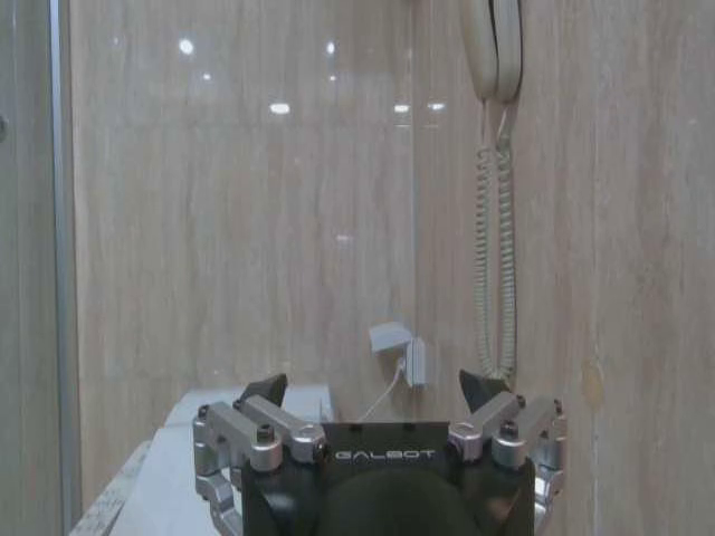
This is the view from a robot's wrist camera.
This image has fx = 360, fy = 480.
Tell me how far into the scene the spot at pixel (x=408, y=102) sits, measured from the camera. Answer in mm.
1026mm
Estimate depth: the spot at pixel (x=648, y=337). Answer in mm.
252mm
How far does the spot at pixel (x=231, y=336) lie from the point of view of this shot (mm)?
1019mm
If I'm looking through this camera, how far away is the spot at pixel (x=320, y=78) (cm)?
101.9cm
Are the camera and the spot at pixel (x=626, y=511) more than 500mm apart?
nope
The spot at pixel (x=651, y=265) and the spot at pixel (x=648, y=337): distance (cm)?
3.8cm
